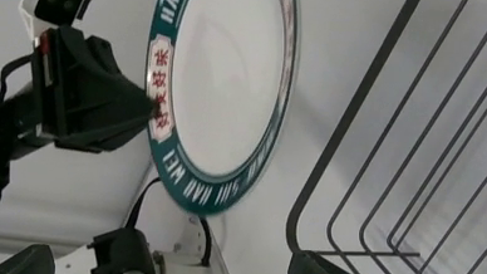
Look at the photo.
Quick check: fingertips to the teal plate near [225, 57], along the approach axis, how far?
6.8 inches
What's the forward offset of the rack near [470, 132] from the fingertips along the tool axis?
7.8 inches
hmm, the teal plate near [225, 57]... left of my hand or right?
right
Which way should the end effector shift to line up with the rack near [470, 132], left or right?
right
